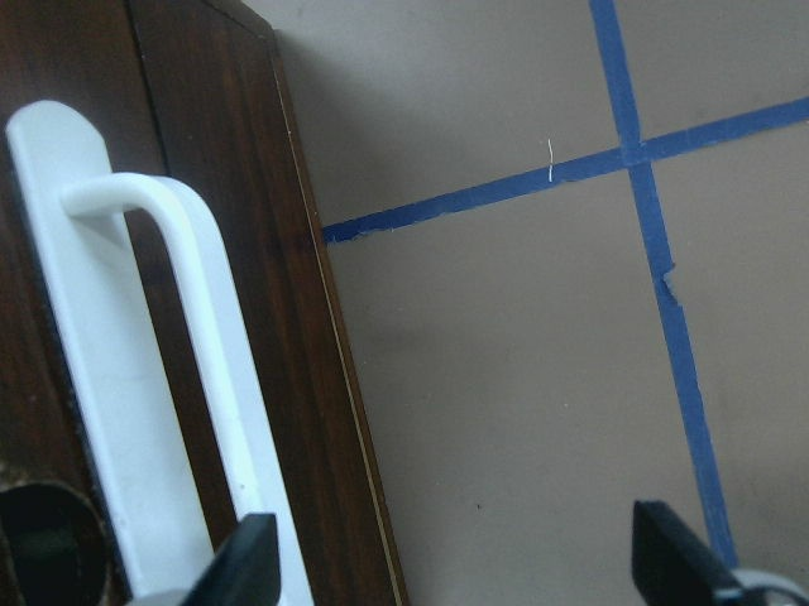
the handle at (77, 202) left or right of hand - left
